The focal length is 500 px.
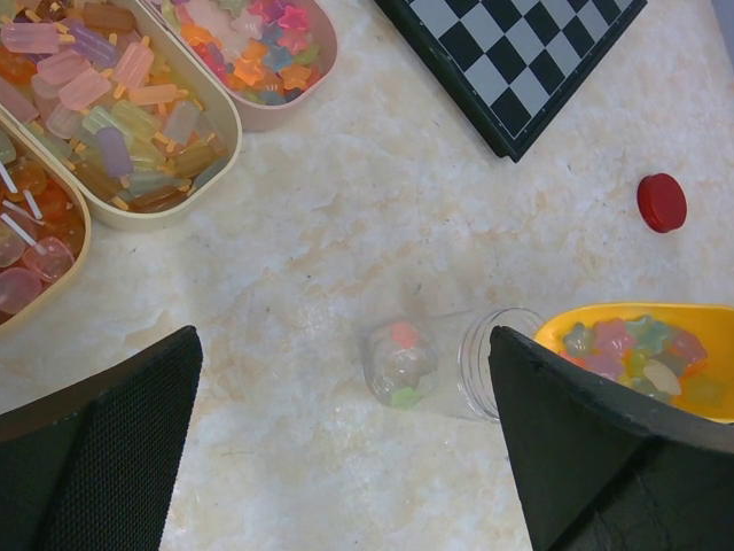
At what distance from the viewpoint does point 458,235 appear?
415 millimetres

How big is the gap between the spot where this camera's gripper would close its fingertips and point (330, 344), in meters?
0.20

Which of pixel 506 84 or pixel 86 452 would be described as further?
pixel 506 84

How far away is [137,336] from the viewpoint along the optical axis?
0.29m

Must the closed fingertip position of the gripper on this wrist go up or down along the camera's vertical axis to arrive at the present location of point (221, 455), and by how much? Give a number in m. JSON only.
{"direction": "down", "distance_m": 0.091}

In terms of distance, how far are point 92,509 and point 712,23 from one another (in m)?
0.87

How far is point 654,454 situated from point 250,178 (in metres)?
0.31

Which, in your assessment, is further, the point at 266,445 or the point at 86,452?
the point at 266,445

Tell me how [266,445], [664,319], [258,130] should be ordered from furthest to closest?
[258,130] → [266,445] → [664,319]

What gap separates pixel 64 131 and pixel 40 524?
0.26 m

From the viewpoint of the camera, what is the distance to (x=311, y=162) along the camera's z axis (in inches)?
14.27

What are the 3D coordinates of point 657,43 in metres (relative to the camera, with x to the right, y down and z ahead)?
(0.349, -0.279, 0.606)

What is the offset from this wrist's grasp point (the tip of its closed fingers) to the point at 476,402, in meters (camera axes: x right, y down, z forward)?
(0.064, 0.047, 0.112)

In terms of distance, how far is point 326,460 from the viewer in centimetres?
33.1

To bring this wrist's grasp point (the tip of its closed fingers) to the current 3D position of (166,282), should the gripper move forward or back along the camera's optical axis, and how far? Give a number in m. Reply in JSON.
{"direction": "forward", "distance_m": 0.152}

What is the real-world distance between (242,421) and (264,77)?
229 millimetres

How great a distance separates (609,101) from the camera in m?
0.54

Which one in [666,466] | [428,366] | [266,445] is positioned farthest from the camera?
[428,366]

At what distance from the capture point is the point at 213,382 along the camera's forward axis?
0.30 meters

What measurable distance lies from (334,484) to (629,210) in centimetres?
41.0

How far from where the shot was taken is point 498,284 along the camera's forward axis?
426 mm

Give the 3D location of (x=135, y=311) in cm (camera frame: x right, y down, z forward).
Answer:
(-13.9, 2.2, 29.1)

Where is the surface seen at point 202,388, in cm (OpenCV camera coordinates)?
(-10.2, 7.0, 30.1)

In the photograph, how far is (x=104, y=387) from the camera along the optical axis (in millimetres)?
94

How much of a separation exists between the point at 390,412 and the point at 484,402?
114mm

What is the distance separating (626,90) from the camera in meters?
0.56
